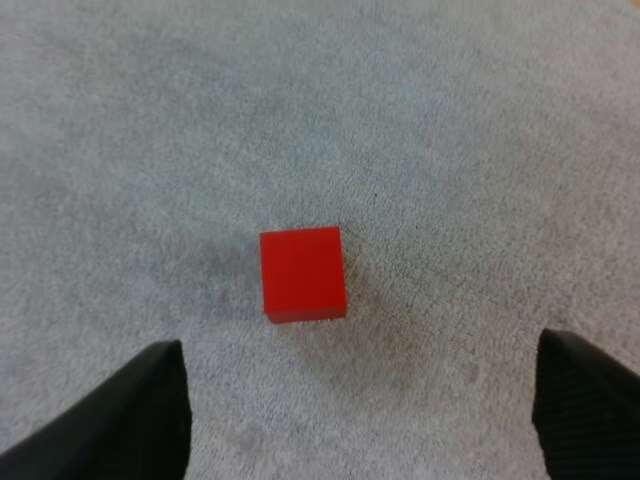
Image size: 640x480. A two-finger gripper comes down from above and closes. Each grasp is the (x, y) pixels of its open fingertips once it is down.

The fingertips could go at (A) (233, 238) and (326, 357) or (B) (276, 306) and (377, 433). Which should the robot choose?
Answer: A

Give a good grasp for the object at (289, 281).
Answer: [[247, 288], [365, 276]]

